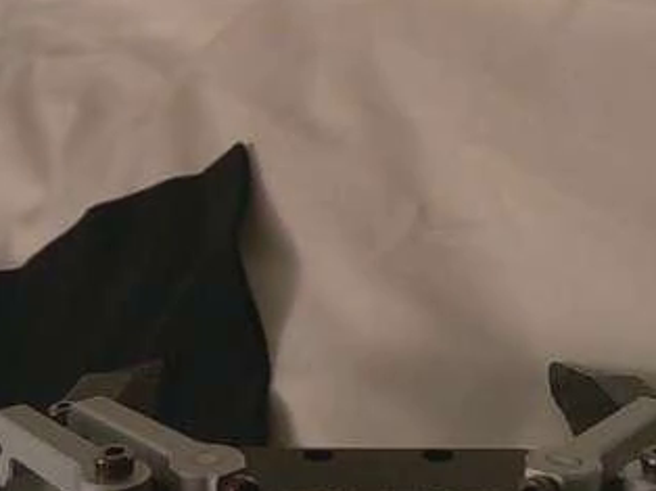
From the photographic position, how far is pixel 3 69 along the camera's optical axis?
0.54 m

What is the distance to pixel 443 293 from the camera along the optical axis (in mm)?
242

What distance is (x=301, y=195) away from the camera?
0.971 ft

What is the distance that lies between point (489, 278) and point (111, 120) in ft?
0.84

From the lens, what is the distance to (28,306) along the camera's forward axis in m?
0.33

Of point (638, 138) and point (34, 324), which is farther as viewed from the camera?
point (34, 324)

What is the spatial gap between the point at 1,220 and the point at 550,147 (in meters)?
0.29

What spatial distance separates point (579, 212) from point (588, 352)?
0.137ft

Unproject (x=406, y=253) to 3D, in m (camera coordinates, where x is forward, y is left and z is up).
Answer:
(0.256, -0.024, -0.002)

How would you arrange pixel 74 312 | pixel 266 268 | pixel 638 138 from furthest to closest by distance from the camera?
pixel 74 312, pixel 266 268, pixel 638 138

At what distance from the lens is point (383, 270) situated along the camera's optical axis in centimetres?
25.7

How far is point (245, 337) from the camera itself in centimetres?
26.6

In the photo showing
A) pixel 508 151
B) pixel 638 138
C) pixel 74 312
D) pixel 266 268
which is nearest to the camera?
pixel 638 138

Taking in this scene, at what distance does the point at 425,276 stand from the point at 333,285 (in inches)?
1.25

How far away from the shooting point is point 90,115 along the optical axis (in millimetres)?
443

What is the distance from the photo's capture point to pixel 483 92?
276 millimetres

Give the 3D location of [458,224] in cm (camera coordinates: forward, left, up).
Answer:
(25.2, -4.0, 0.7)

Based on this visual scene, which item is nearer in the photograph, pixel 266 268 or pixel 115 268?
pixel 266 268

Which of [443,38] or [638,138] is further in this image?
[443,38]

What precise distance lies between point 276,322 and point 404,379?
0.05 metres

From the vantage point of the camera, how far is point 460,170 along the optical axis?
263 millimetres

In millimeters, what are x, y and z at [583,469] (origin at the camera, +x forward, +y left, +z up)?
(126, -38, -34)

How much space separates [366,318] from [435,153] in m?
0.06
